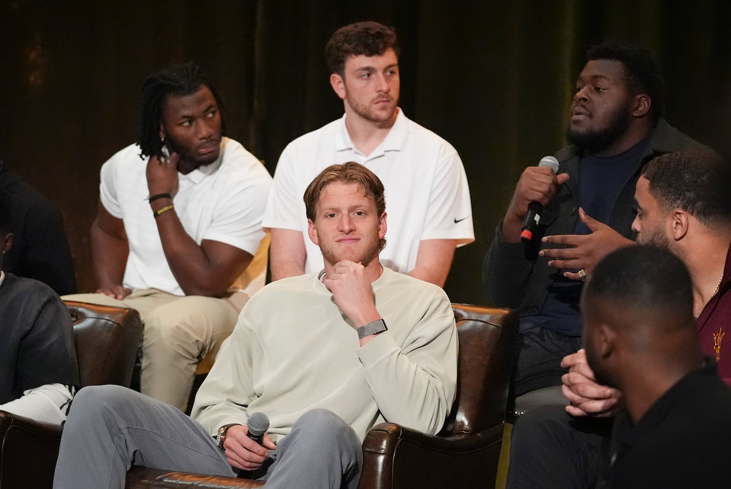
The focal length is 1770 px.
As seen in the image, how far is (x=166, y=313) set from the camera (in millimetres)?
6652

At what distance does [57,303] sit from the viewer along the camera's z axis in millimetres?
5676

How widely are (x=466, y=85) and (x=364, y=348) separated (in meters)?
3.68

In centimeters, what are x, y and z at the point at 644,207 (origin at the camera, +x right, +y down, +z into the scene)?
(76, -10, 483)

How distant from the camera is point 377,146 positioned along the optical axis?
6844 mm

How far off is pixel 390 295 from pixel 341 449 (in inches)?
36.2

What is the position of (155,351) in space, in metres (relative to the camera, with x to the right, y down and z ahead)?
(-0.77, 0.39, 6.52)

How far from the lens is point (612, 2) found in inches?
292

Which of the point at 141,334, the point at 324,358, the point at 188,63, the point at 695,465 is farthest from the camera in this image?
the point at 188,63

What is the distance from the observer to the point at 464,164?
8148mm

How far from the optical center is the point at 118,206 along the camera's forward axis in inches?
309

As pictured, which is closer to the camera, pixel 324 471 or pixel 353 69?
pixel 324 471

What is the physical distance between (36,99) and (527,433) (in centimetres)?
617

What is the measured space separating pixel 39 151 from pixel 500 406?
531 cm

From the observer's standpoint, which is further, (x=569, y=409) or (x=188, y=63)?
(x=188, y=63)

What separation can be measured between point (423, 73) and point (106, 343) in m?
2.73

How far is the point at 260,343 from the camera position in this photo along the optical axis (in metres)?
5.11

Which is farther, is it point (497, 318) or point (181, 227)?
point (181, 227)

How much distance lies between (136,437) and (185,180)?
293 cm

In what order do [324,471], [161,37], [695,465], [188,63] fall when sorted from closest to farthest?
[695,465] → [324,471] → [188,63] → [161,37]

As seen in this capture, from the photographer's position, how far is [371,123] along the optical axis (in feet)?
22.5

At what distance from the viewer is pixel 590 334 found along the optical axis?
3.36m

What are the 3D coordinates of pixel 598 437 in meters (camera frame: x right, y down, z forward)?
(0.57, 0.47, 4.30)
